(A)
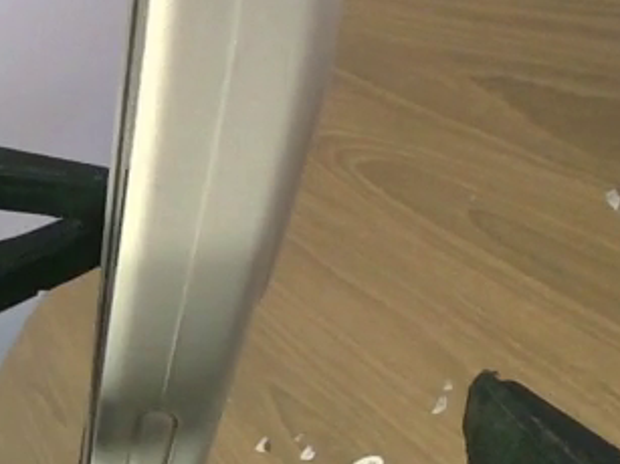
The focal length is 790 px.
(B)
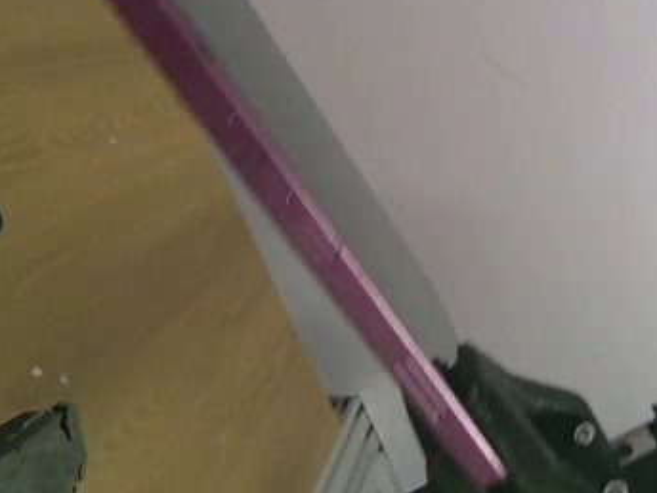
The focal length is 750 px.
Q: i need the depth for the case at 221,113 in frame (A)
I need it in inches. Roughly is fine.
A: Close to 2 inches.
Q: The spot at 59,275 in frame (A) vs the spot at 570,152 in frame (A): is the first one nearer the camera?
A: Yes
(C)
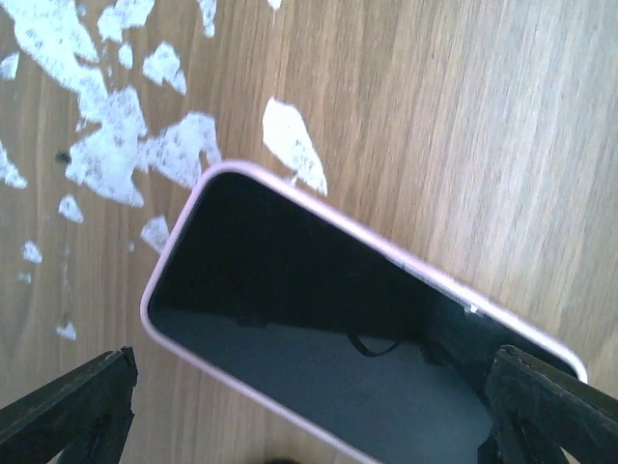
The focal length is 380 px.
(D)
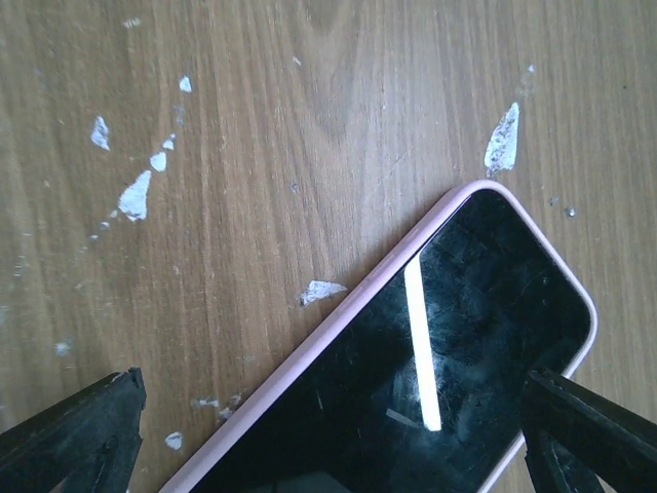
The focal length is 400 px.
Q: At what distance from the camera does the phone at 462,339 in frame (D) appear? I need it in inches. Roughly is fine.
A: It's 5 inches away.
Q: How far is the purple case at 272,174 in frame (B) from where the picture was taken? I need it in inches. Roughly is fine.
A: 5 inches from the camera.
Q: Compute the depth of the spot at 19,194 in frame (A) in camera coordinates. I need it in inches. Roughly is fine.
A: Around 6 inches.
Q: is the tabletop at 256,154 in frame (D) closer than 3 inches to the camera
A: No
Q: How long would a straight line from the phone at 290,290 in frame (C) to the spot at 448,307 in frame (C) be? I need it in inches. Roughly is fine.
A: 2 inches
